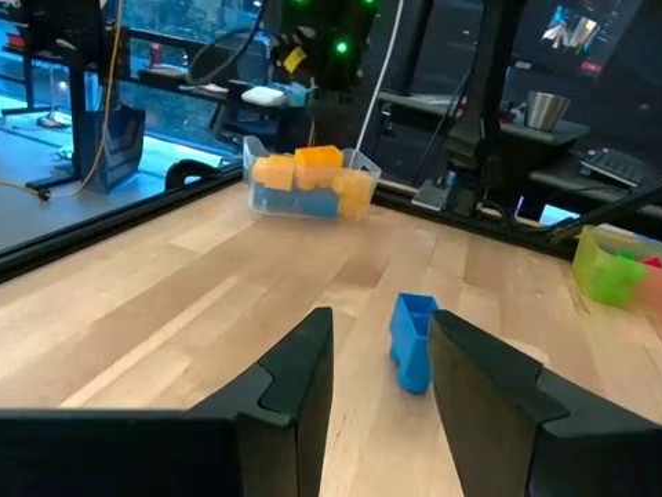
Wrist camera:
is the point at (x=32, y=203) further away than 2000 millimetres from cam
yes

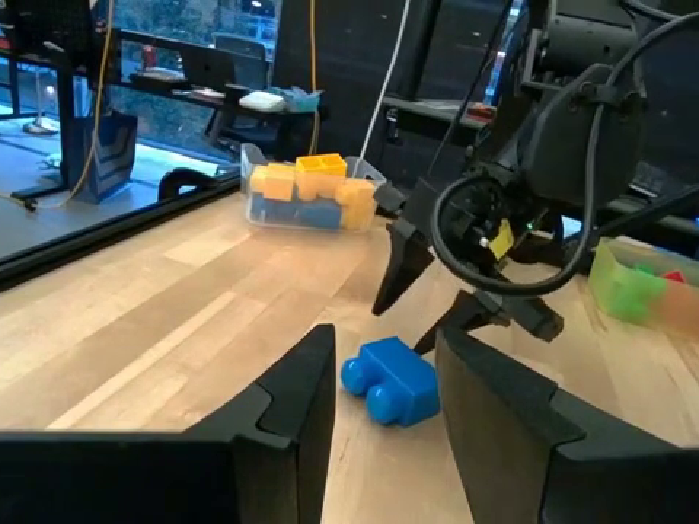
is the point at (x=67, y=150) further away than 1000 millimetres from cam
yes

